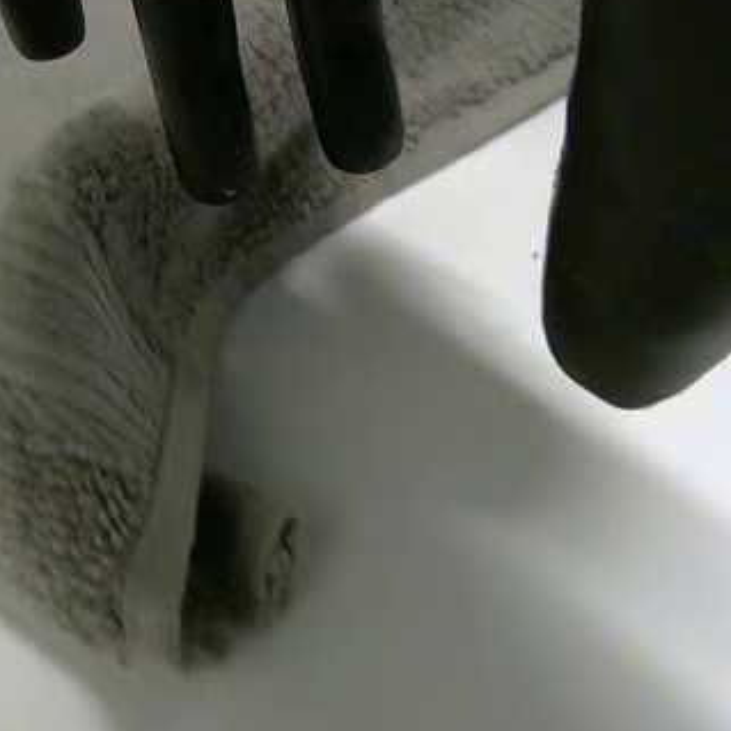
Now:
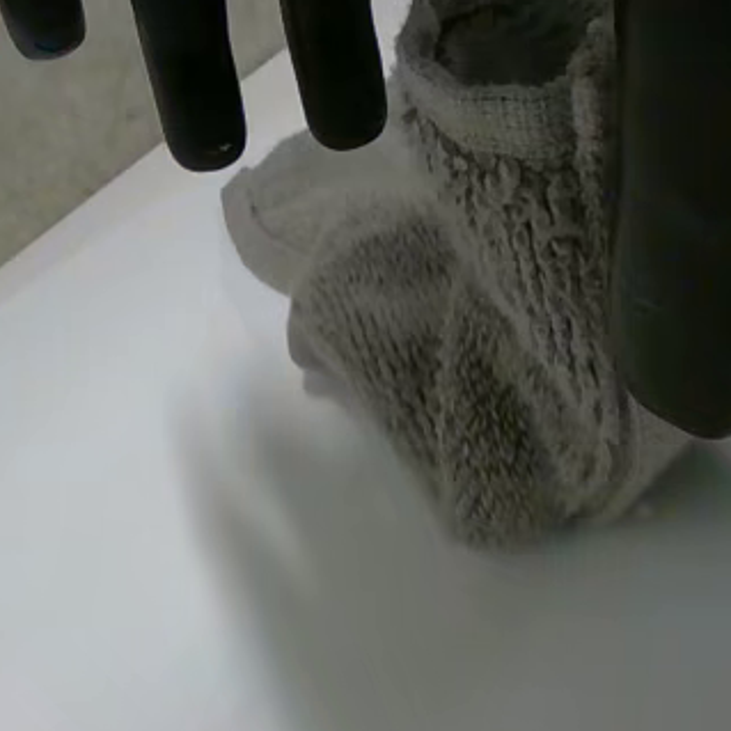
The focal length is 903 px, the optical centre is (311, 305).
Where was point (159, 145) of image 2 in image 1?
out of view
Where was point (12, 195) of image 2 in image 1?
out of view
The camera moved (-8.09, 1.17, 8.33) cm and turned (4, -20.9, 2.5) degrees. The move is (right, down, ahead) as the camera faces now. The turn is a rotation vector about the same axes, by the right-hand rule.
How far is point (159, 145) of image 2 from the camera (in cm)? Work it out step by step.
In image 1: out of view, so can't triangulate
Depth by eye ≈ 67.1 cm
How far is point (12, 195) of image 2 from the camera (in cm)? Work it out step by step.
In image 1: out of view, so can't triangulate
Depth by eye ≈ 66.1 cm
